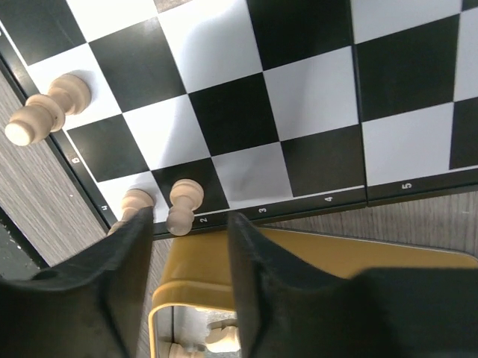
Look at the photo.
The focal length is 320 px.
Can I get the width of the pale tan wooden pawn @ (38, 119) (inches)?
Just about 0.6 inches.
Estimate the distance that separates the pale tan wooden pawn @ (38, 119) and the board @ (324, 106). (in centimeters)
It's about 10.8 centimeters.
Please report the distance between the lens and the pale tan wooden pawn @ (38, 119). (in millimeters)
112 millimeters or so.
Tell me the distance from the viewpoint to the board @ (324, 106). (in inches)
5.1 inches.
